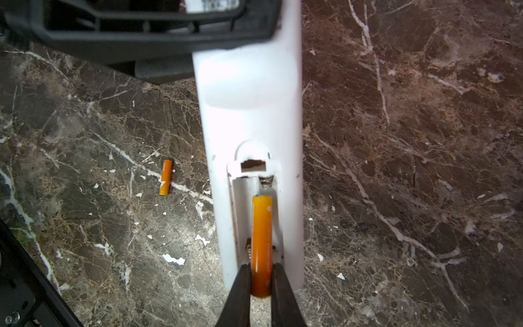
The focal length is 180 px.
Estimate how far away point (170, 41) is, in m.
0.069
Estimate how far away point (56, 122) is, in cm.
28.4
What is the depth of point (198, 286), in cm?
22.5
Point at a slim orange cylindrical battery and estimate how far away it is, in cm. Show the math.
Pixel: (167, 164)
Edges: (163, 194), (168, 160)
Span in the image = sqrt((168 - 163)^2 + (194 - 160)^2) = 34 px
Actual span ≈ 4.2 cm
Distance = focal length * actual span / span in the image = 180 * 4.2 / 34 = 22.2 cm
